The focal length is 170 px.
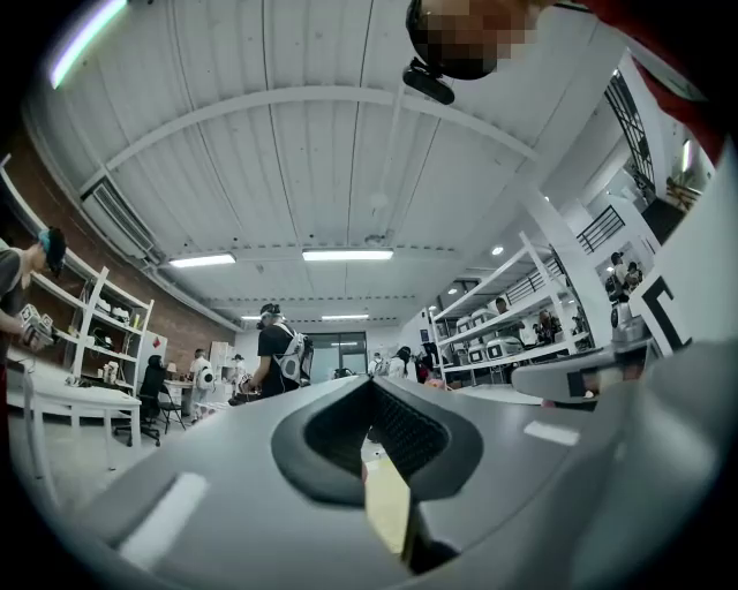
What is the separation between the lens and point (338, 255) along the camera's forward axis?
7.423 ft

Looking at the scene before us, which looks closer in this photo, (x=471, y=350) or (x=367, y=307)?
(x=471, y=350)

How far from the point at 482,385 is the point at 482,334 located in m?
0.816

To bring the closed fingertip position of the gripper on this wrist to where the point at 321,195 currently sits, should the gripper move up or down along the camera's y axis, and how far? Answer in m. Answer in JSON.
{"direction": "up", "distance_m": 1.170}

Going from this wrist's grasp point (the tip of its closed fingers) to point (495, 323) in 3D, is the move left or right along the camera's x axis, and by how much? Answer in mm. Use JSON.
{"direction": "right", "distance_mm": 1394}

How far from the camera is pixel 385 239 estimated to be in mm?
2614

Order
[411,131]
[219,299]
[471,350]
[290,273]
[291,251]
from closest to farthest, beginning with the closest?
[411,131], [471,350], [291,251], [290,273], [219,299]

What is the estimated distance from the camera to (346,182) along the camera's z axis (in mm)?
1744

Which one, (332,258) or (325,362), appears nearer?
(332,258)

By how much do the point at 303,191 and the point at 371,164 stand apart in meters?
0.825

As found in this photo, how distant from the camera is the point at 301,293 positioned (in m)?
3.973

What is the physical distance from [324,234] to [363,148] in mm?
1305

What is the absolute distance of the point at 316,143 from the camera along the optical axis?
51.83 inches

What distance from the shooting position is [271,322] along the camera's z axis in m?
1.554

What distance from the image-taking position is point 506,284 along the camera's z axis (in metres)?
1.874

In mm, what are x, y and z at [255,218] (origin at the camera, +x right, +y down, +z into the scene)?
(-1500, -960, 1980)

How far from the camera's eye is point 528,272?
1646 mm

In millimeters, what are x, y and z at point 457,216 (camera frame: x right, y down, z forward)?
(1301, -1080, 2243)

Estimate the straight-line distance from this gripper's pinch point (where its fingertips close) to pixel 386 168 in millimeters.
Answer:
1991

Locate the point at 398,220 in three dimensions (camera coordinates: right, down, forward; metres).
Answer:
(0.427, -0.971, 2.297)

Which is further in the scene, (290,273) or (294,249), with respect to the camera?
(290,273)

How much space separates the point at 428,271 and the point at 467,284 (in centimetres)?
603.4

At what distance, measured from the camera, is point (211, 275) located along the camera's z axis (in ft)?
9.609

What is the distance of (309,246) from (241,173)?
139.2 centimetres

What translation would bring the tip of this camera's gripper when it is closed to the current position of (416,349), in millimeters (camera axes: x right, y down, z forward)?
(1741, 2083, 5750)

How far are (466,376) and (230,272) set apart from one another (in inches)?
284.61

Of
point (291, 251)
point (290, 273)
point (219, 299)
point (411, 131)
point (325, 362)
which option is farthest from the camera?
point (325, 362)
